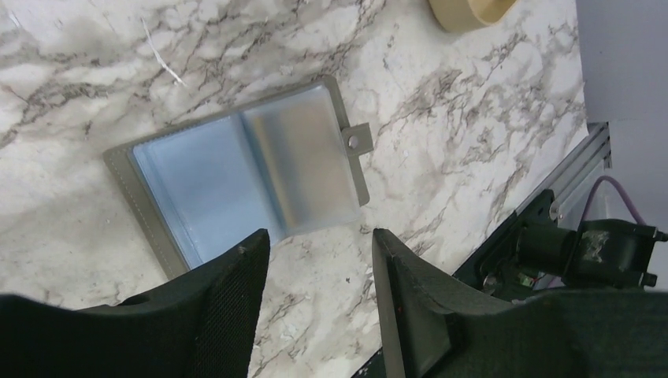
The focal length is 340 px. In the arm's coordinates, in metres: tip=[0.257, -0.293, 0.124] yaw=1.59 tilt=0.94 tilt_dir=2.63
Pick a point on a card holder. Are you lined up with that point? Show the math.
Card holder: at (251, 169)
Where the gripper would land if lowered vertically: (240, 208)
Gap right in the image ≈ 0.007 m
Gap up in the image ≈ 0.026 m
Image right, in the arm's axes = (cos(yaw), sin(yaw)) = (cos(1.59), sin(1.59)) = (-0.019, 1.000)
Image up, in the arm's axes = (-sin(yaw), cos(yaw)) = (-1.000, -0.019)
Move = gap right · image right + gap up · image up = 0.007 · (-0.019, 1.000) + 0.026 · (-1.000, -0.019) = (-0.026, 0.007) m
New position = tip + move = (0.257, -0.293) + (-0.026, 0.007) = (0.231, -0.286) m
Distance to move = √((-0.026)² + 0.007²) = 0.027 m
Lined up (within 0.02 m)? 0.027 ≥ 0.02, so no
